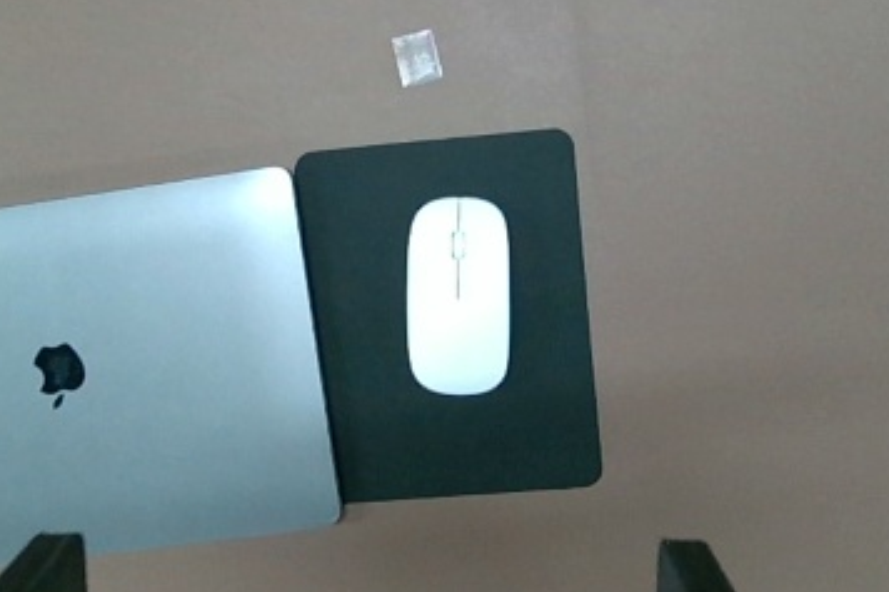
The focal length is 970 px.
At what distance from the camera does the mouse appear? about 55.5 cm
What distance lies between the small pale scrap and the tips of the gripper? about 42.1 cm
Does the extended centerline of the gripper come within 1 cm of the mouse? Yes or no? no
